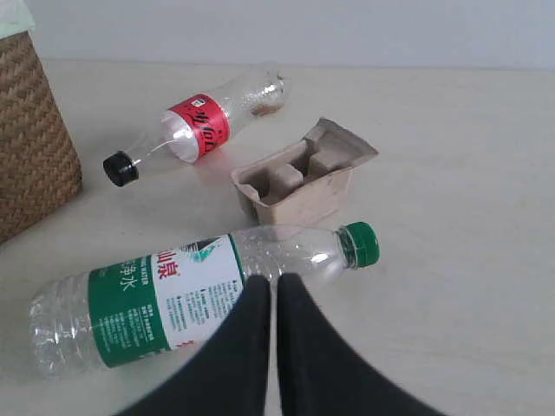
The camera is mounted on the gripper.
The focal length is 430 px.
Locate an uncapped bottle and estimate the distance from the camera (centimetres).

no uncapped bottle visible

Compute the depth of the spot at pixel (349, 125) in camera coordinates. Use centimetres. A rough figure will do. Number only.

51

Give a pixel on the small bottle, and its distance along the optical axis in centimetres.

(195, 126), 44 centimetres

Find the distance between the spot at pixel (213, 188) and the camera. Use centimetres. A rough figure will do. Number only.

43

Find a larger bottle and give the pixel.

(174, 295)

